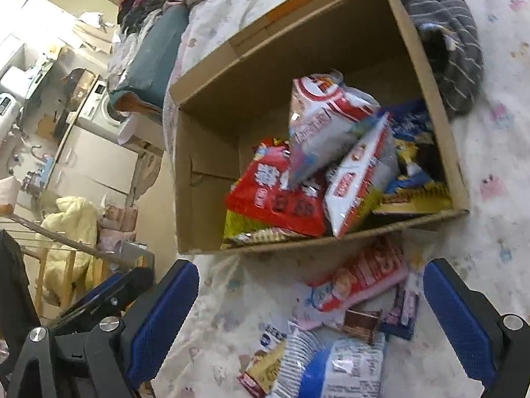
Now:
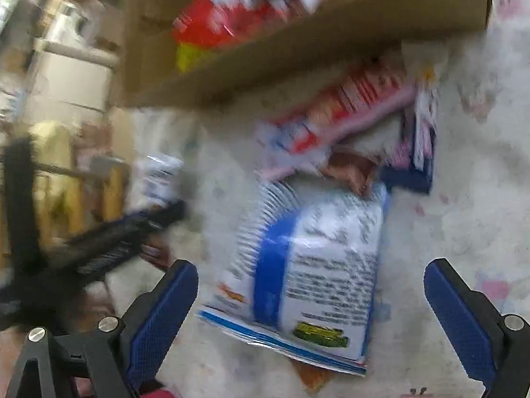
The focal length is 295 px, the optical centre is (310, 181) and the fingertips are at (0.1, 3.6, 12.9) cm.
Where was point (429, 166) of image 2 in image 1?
[412, 322]
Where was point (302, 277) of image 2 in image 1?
out of view
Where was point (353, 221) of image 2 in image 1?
[364, 362]
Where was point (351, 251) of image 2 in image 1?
[363, 380]
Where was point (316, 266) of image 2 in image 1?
[340, 390]
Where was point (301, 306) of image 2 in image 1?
out of view
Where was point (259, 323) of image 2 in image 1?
out of view
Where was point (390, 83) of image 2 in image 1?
[392, 265]
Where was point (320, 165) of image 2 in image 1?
[340, 324]
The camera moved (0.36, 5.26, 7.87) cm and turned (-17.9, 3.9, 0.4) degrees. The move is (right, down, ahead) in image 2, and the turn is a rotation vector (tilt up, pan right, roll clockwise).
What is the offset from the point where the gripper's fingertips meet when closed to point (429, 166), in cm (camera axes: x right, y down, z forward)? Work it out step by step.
Same point in image 1: (412, 322)
Lens distortion: too large to triangulate
Depth ≈ 15.3 cm
Right of the camera ≈ 6.6 cm
Down from the camera ≈ -0.8 cm
Offset = (right, down, depth) − fingertips = (6.6, -0.8, 15.3) − (0.1, 3.6, 12.9) = (6.5, -4.4, 2.4) cm
Between the fingers? no
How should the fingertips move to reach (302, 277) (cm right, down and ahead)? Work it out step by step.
Same point in image 1: out of view, so can't triangulate
Depth ≈ 14.1 cm
Right of the camera ≈ -0.4 cm
Down from the camera ≈ 4.8 cm
Offset = (right, down, depth) − fingertips = (-0.4, 4.8, 14.1) − (0.1, 3.6, 12.9) = (-0.5, 1.2, 1.2) cm
Between the fingers? maybe
